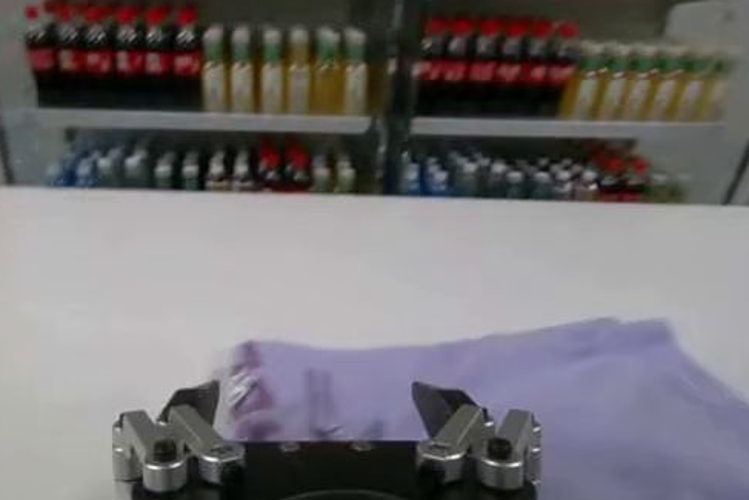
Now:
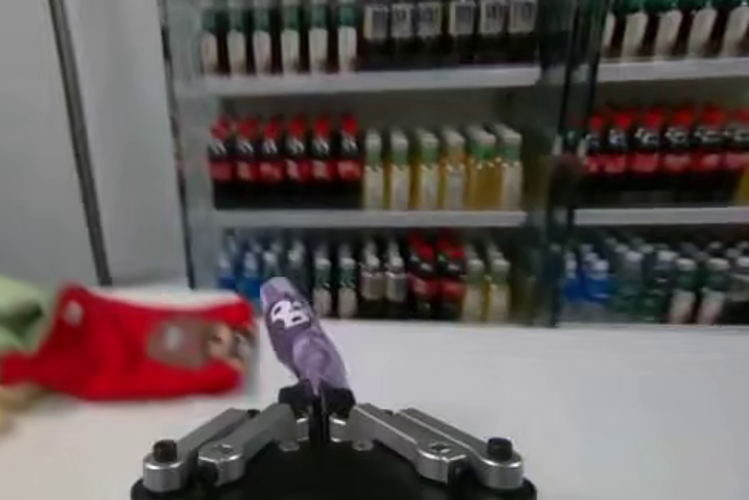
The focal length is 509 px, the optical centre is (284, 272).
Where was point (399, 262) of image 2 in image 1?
[244, 170]
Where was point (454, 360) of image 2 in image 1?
[206, 222]
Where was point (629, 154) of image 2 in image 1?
[467, 63]
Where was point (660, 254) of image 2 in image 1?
[494, 167]
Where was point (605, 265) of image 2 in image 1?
[444, 176]
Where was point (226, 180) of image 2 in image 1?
[47, 71]
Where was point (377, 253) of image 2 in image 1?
[223, 161]
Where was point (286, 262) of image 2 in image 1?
[123, 168]
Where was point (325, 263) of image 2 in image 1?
[165, 171]
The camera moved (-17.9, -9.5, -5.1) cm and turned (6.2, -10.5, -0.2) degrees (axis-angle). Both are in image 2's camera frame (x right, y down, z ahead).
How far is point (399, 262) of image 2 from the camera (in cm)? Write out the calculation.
Match in image 1: (244, 170)
Lens distortion: small
Corrected for the turn = (244, 170) rotated by (-6.2, 10.5, 0.2) degrees = (338, 226)
Parallax in x = 338 - 399 = -61 px
Pixels from centre = 338 - 284 = 54 px
Depth = (focal length × move right - pixels from centre × move ahead) / parallax = (509 × (-17.9) - 54 × (-5.1)) / (-61) = (-9111.1 - (-275.4)) / (-61) = -8835.7 / (-61) = 144.8 cm
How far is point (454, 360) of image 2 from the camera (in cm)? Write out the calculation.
Match in image 1: (206, 222)
Lens distortion: small
Corrected for the turn = (206, 222) rotated by (-6.2, 10.5, 0.2) degrees = (300, 278)
Parallax in x = 300 - 454 = -154 px
Pixels from centre = 300 - 284 = 16 px
Depth = (focal length × move right - pixels from centre × move ahead) / parallax = (509 × (-17.9) - 16 × (-5.1)) / (-154) = (-9111.1 - (-81.6)) / (-154) = -9029.5 / (-154) = 58.6 cm
